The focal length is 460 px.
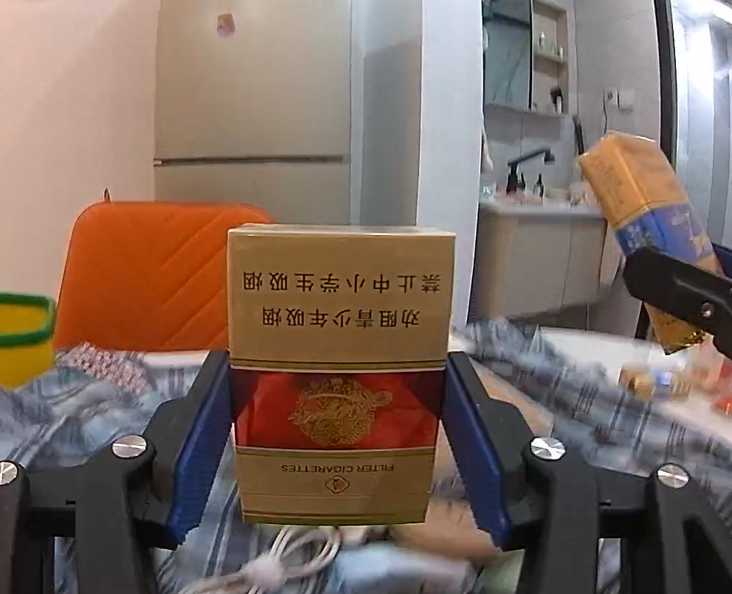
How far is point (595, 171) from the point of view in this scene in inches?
6.13

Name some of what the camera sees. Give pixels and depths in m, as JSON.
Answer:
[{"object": "red-and-gold cigarette pack", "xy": [339, 378], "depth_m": 0.117}]

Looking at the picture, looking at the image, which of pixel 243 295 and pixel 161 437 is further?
pixel 243 295

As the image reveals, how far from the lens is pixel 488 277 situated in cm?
166.4

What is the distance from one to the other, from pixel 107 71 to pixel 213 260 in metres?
1.203

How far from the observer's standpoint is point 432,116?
4.372 ft

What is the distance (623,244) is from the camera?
0.493 ft

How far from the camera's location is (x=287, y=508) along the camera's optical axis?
0.404 feet

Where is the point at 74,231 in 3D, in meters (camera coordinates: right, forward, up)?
(-0.460, 0.604, 0.092)

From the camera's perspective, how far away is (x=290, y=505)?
0.404 feet

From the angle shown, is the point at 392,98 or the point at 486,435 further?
the point at 392,98

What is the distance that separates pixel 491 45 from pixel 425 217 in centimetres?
104.3

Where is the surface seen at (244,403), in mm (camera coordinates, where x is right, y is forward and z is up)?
(-31, 115, -29)

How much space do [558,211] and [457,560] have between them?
5.338ft

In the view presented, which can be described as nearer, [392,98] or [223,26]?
[223,26]

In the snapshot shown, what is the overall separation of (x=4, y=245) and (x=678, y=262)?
6.115 feet

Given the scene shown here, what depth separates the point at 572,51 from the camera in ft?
6.486

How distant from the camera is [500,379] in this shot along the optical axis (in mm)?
499
